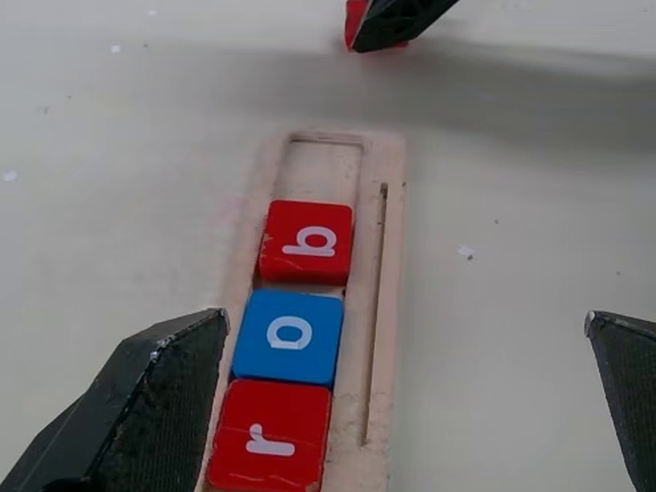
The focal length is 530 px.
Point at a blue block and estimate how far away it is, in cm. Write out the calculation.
Location: (288, 340)
Opposite edges: (240, 331), (338, 344)
Span in the image = √((338 - 240)² + (344 - 331)²) = 99 px
Actual span ≈ 3.1 cm
Depth = focal length · actual span / span in the image = 530 · 3.1 / 99 = 16.6 cm
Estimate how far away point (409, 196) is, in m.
0.206
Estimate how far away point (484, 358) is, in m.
0.170
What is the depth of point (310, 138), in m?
0.218
